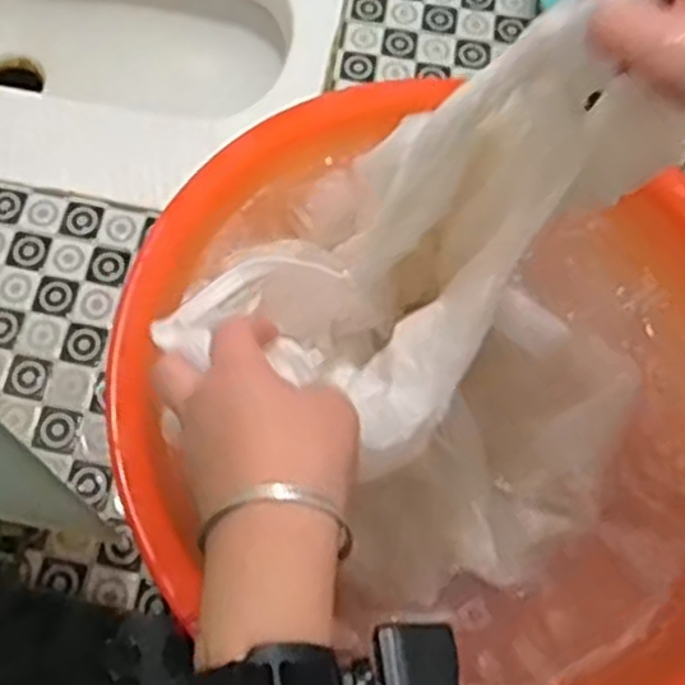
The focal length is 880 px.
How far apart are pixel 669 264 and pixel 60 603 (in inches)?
21.09

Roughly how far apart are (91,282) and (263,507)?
47.3 cm

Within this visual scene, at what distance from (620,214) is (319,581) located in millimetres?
496

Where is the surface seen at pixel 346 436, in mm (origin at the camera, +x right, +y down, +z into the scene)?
(0, 36, 374)

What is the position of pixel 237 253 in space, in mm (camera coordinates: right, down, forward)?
(-84, -73, 684)

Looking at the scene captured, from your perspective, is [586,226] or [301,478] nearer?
[301,478]

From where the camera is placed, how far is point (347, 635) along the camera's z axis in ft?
2.09

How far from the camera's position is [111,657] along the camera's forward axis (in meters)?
0.67

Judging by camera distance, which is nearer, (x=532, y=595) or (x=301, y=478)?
(x=301, y=478)

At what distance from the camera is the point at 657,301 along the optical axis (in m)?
0.72

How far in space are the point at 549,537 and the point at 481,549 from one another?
49 mm

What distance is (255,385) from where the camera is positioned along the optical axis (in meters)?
0.39

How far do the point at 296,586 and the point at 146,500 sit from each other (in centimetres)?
27.0

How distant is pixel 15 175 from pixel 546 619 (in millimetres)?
574

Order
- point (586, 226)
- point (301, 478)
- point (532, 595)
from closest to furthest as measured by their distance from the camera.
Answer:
point (301, 478) < point (532, 595) < point (586, 226)

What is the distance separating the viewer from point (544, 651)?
0.65m

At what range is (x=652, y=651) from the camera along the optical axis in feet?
2.11

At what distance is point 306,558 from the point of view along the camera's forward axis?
0.33 m

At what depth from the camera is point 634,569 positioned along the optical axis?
670 mm

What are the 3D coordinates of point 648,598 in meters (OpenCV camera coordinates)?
(0.206, 0.169, 0.664)

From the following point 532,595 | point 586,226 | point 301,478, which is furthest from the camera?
point 586,226

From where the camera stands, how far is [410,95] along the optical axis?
66.4 centimetres
